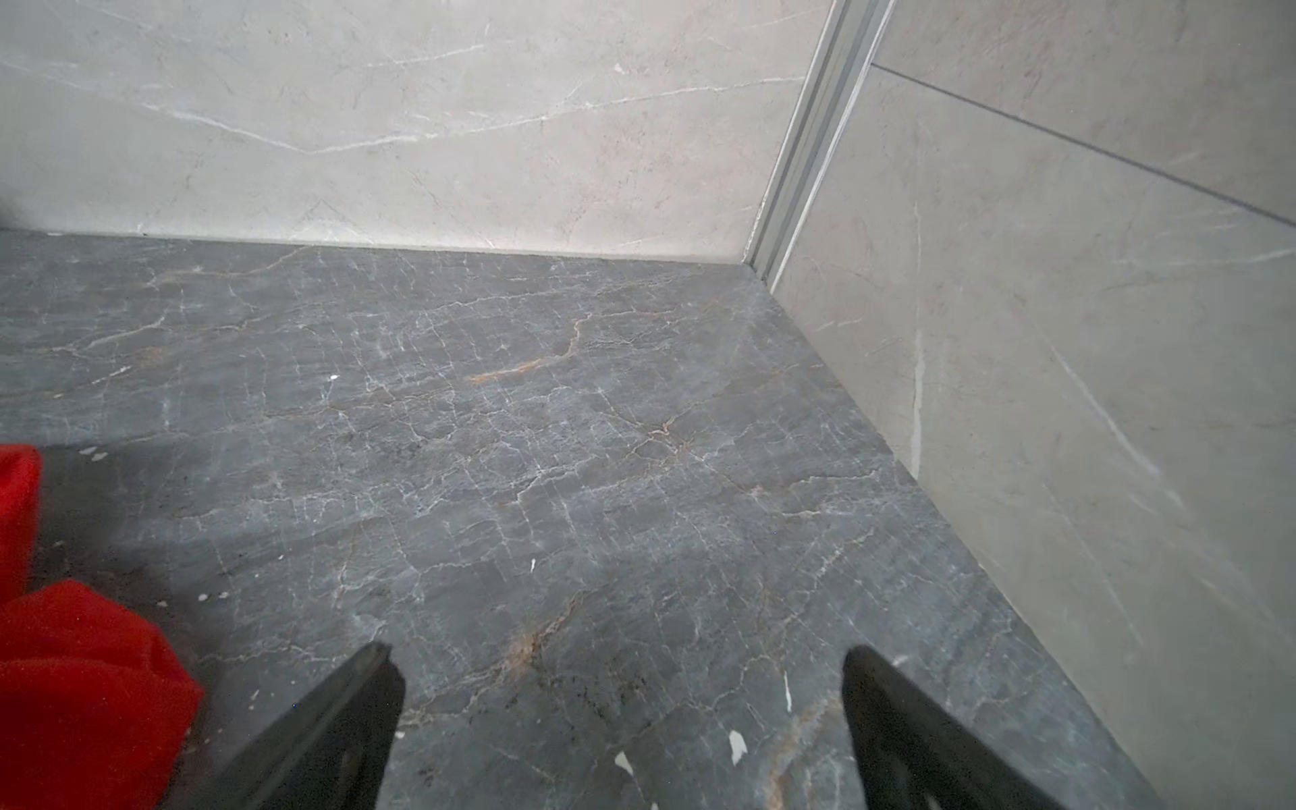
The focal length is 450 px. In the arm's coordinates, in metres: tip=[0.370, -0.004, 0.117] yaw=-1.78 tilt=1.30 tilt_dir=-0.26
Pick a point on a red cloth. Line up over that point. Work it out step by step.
Red cloth: at (101, 696)
Going straight down, the gripper lands at: (569, 783)
Error right in the picture ≈ -0.143 m
Error up in the picture ≈ 0.010 m
Picture right, in the arm's axes = (cos(yaw), sin(yaw)) = (cos(-1.78), sin(-1.78)) = (-0.208, -0.978)
Picture up, in the arm's axes = (-sin(yaw), cos(yaw)) = (0.978, -0.208)
Move = error right × picture right + error up × picture up = -0.143 × (-0.208, -0.978) + 0.010 × (0.978, -0.208) = (0.040, 0.138) m
Goal = tip + move = (0.370, -0.004) + (0.040, 0.138) = (0.410, 0.134) m
Length of the move = √(0.040² + 0.138²) = 0.144 m
Lined up already (within 0.02 m)? 0.144 ≥ 0.02, so no
